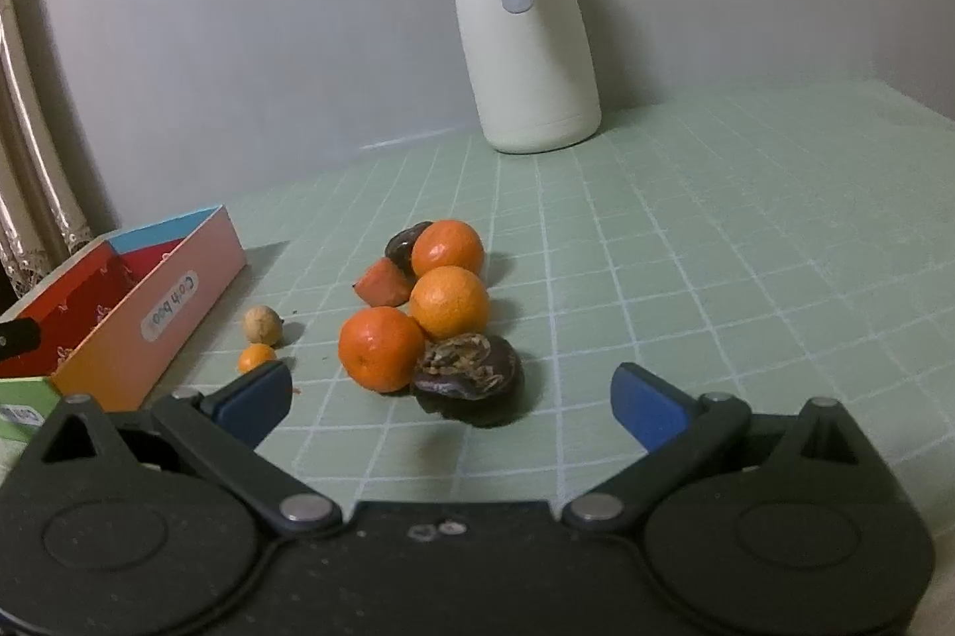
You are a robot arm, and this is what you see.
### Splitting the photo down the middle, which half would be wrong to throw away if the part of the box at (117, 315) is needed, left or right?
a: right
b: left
b

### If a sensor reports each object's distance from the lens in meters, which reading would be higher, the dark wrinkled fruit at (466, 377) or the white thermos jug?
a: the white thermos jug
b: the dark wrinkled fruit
a

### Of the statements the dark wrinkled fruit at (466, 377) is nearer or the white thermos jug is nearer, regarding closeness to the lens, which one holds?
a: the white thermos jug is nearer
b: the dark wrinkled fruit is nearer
b

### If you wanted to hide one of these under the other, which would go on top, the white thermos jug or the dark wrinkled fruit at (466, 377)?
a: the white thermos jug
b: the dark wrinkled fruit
a

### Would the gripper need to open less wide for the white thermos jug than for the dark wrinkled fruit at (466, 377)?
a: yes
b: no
b

